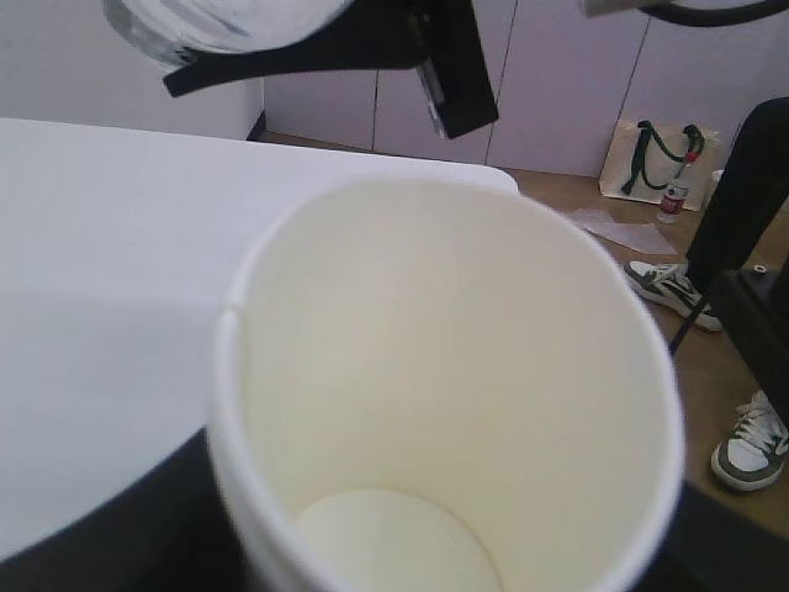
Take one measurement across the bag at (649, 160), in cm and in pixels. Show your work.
Physical size ~ 33.2 cm
Endpoints: (608, 154), (712, 170)
Apparent size = sqrt((712 - 608)**2 + (170 - 154)**2) = 105 px
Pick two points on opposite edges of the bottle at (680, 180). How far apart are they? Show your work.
Physical size ~ 24.3 cm
Endpoints: (663, 222), (693, 152)
Apparent size = sqrt((693 - 663)**2 + (222 - 152)**2) = 76 px
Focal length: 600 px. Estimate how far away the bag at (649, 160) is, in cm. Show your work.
Distance = focal length * physical size / apparent size = 600 * 33.2 / 105 = 189.7 cm
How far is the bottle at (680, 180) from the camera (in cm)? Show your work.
Distance = focal length * physical size / apparent size = 600 * 24.3 / 76 = 191.8 cm
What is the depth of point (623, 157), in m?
2.021
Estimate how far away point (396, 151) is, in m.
2.087
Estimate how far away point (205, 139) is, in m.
0.489
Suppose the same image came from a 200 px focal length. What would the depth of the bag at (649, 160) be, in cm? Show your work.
Distance = focal length * physical size / apparent size = 200 * 33.2 / 105 = 63.2 cm
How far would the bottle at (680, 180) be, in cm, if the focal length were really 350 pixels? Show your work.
Distance = focal length * physical size / apparent size = 350 * 24.3 / 76 = 111.9 cm
